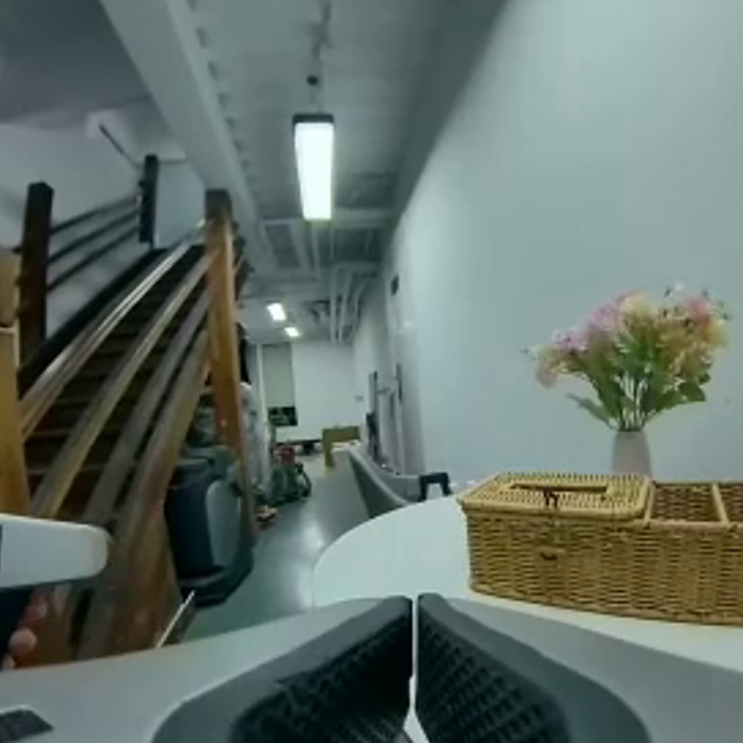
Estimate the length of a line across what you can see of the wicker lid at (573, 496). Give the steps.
Physical size: about 18.2 cm
Opposite edges: (468, 492), (648, 499)
Size in the image = sqrt((648 - 468)^2 + (499 - 492)^2) = 180 px
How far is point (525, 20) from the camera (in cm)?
101.7
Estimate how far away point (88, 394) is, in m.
1.155
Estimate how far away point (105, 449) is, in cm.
123.6
